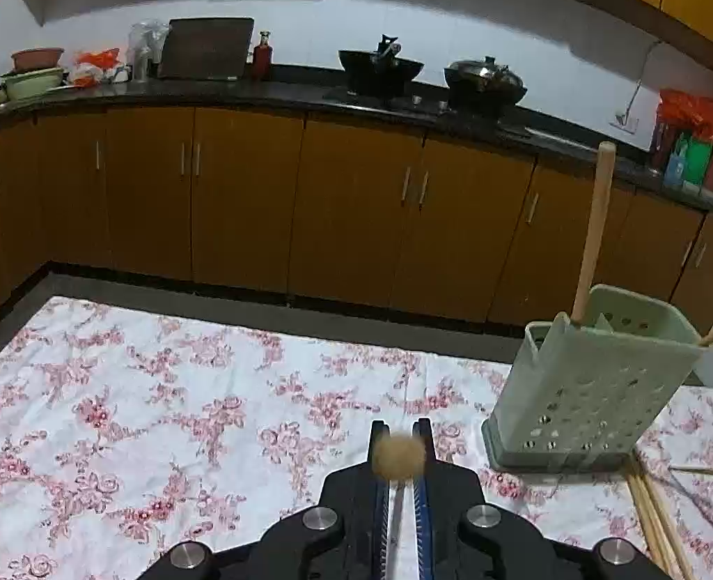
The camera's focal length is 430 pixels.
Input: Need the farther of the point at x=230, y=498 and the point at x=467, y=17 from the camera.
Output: The point at x=467, y=17
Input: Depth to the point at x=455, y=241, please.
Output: About 1.46 m
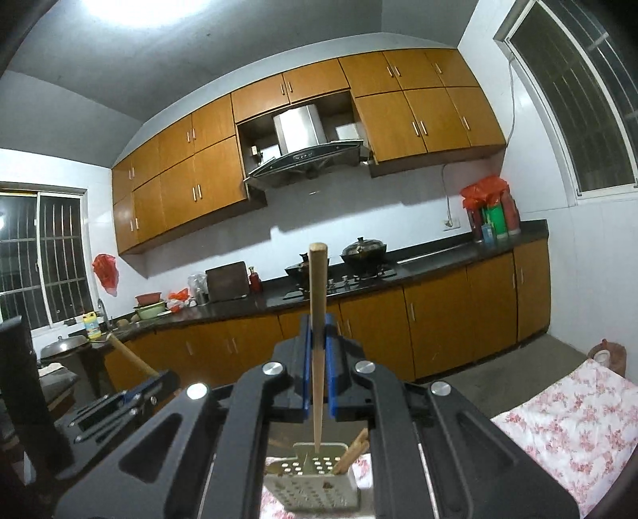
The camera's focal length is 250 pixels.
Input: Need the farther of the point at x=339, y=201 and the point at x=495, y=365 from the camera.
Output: The point at x=339, y=201
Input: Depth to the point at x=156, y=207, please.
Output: About 1.77 m
